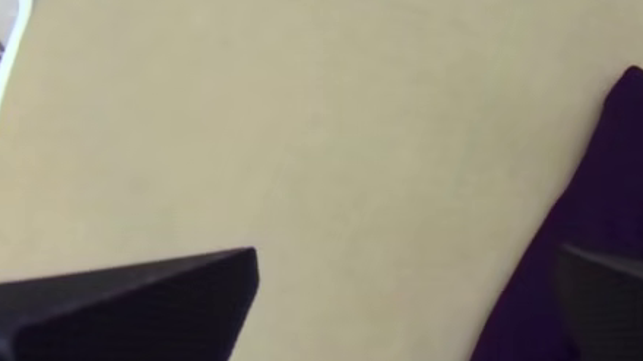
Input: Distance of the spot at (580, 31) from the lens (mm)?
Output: 356 millimeters.
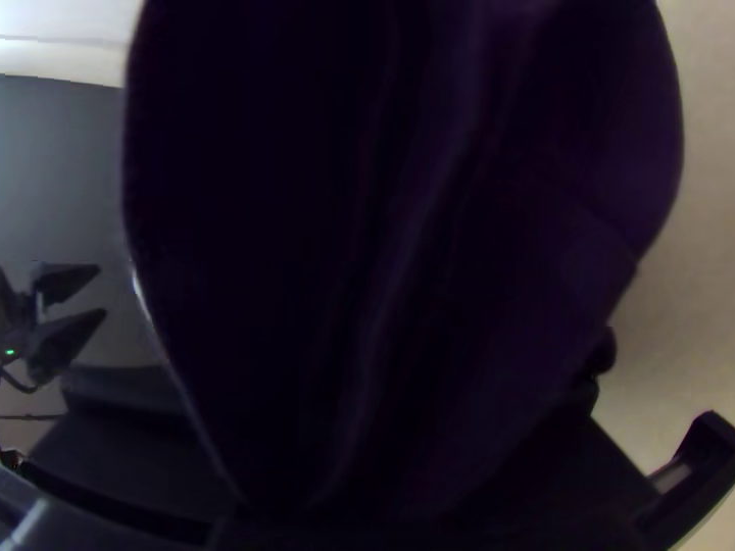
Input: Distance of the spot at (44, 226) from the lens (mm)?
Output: 1012 millimeters.
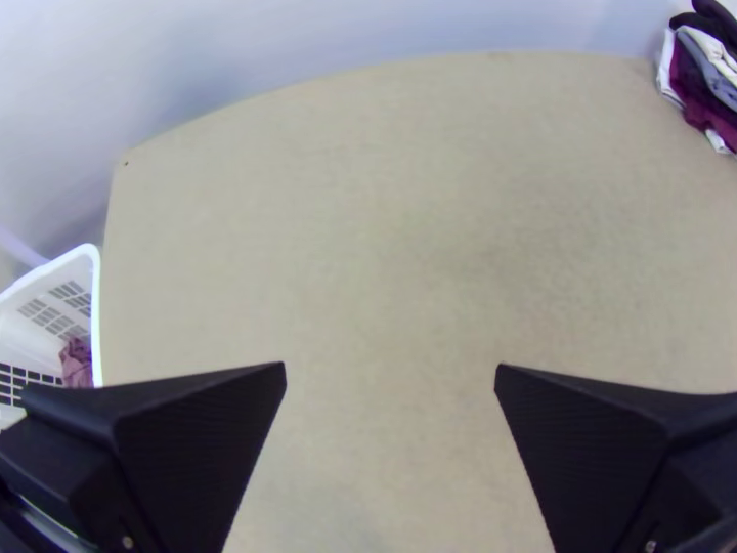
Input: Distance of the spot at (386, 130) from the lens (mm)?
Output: 381 millimeters.
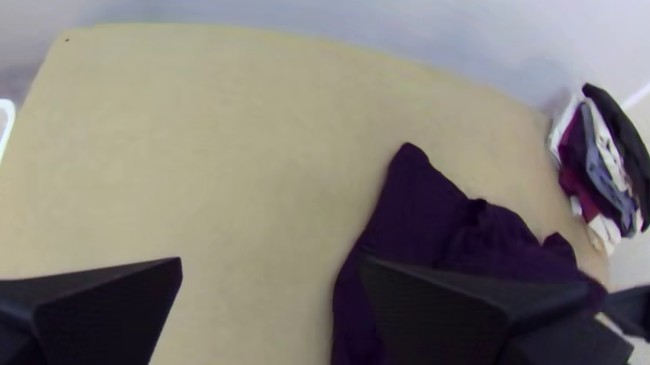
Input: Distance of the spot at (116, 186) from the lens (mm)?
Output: 251 millimeters.
